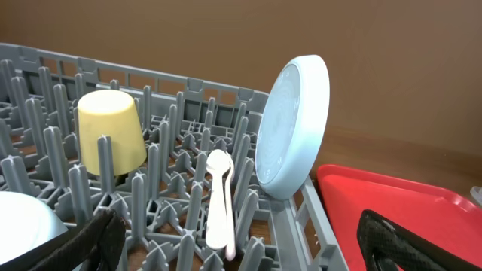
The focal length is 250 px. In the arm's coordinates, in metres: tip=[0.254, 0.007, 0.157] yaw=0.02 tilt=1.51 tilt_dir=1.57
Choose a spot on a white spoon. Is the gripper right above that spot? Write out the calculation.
White spoon: pixel (219, 197)
Spot straight below the gripper: below the picture
Error right in the picture: about 0.002 m
Error up in the picture: about 0.151 m
Picture right, in the arm's axes = (cos(yaw), sin(yaw)) = (cos(0.02), sin(0.02)) = (1.000, 0.020)
Picture up, in the arm's axes = (-sin(yaw), cos(yaw)) = (-0.020, 1.000)
Move = error right * picture right + error up * picture up = 0.002 * (1.000, 0.020) + 0.151 * (-0.020, 1.000) = (-0.001, 0.151) m
Target = tip + move = (0.254, 0.007) + (-0.001, 0.151) = (0.253, 0.158) m
Length of the move = sqrt((-0.001)^2 + 0.151^2) = 0.151 m
Lined up (within 0.02 m)? 0.151 >= 0.02, so no
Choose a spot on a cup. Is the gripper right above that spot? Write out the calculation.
Cup: pixel (111, 135)
Spot straight below the gripper: below the picture
Error right in the picture: about -0.126 m
Error up in the picture: about 0.164 m
Picture right, in the arm's axes = (cos(yaw), sin(yaw)) = (cos(0.02), sin(0.02)) = (1.000, 0.020)
Picture up, in the arm's axes = (-sin(yaw), cos(yaw)) = (-0.020, 1.000)
Move = error right * picture right + error up * picture up = -0.126 * (1.000, 0.020) + 0.164 * (-0.020, 1.000) = (-0.129, 0.161) m
Target = tip + move = (0.254, 0.007) + (-0.129, 0.161) = (0.125, 0.168) m
Length of the move = sqrt((-0.129)^2 + 0.161^2) = 0.206 m
Lined up (within 0.02 m)? 0.206 >= 0.02, so no
